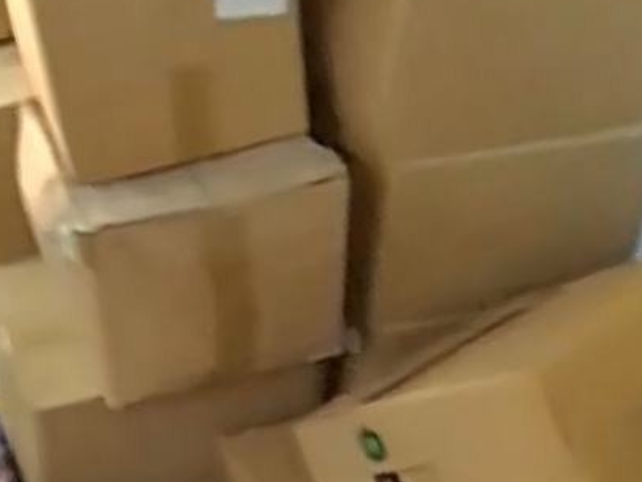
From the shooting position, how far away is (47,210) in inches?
54.43

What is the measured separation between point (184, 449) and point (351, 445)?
362mm

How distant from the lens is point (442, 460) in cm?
125.3

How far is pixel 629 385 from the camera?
1157 mm

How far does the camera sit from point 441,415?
122.6cm

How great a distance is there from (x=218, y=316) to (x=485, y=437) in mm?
452

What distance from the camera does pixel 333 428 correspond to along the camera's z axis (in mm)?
1368

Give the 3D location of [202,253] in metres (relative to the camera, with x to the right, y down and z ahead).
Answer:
(-0.170, 0.019, 1.443)

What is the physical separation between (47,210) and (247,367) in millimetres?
389

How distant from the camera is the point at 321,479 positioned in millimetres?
1389

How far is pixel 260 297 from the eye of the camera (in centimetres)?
149.6

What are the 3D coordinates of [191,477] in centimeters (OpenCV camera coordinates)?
(-21.4, 38.8, 165.6)

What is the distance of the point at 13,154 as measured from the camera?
1688 mm

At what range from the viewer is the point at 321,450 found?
1382 millimetres

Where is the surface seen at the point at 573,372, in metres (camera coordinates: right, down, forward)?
(0.275, 0.146, 1.169)
